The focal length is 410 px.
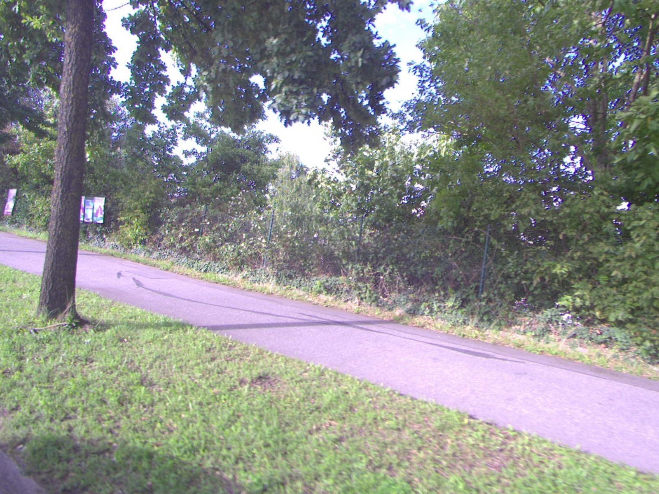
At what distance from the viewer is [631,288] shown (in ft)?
18.4

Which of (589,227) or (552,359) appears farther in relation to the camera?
(589,227)

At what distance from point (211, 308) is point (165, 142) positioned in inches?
381

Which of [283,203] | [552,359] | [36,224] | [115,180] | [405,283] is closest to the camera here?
[552,359]

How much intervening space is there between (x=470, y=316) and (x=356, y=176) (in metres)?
4.63

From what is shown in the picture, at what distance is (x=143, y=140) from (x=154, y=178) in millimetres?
1921

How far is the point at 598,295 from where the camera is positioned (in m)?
5.81

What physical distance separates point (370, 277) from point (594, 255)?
13.1ft

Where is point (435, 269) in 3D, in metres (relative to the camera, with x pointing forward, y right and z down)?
(8.20, 2.17, 0.44)

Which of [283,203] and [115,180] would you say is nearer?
[115,180]

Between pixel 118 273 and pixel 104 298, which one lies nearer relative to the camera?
pixel 104 298

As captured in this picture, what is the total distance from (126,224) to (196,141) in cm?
387

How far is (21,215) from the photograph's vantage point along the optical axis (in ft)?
60.6

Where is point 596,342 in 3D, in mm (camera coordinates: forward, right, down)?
(5983, 4125, 1415)

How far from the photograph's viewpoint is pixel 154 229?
13.7 metres

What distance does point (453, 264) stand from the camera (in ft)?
25.6

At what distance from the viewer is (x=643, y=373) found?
5.33 meters

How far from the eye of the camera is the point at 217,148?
13445mm

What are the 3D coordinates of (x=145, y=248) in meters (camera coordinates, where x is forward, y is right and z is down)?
(12.94, -5.65, 0.06)

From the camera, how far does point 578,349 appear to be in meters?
6.03

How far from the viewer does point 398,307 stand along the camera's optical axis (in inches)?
313

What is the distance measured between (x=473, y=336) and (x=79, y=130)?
6.28m

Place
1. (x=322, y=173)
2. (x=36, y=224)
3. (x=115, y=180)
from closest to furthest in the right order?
(x=322, y=173)
(x=115, y=180)
(x=36, y=224)
